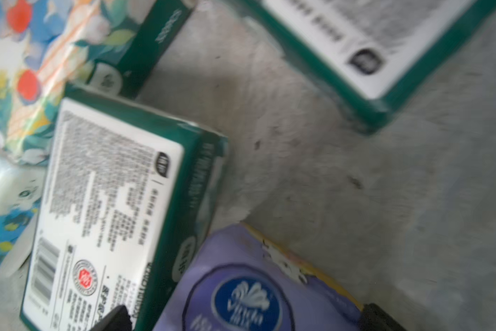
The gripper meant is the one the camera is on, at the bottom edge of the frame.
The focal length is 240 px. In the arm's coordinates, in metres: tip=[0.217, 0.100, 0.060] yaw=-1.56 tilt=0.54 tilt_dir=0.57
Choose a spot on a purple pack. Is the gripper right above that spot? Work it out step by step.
Purple pack: at (243, 322)
Going straight down, the gripper lands at: (241, 318)
Offset right in the picture ~ 0.002 m
Offset up in the picture ~ 0.000 m
Picture right, in the arm's axes = (cos(yaw), sin(yaw)) = (cos(-1.56), sin(-1.56)) = (0.011, -1.000)
Picture up, in the arm's axes = (-sin(yaw), cos(yaw)) = (1.000, 0.011)
Move = offset right * picture right + offset up * picture up = 0.002 * (0.011, -1.000) + 0.000 * (1.000, 0.011) = (0.000, -0.002) m
New position = tip + move = (0.217, 0.100) + (0.000, -0.002) = (0.217, 0.098) m
Distance to move = sqrt(0.000**2 + (-0.002)**2) = 0.002 m
Lined up (within 0.02 m)? 0.002 < 0.02, so yes
